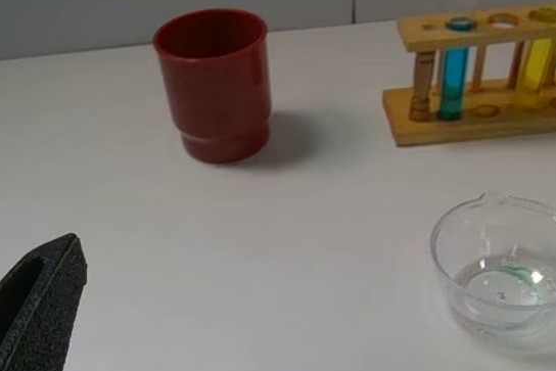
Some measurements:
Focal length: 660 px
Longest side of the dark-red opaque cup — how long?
4.5 inches
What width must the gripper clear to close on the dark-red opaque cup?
2.8 inches
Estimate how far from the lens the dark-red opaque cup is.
17.6 inches
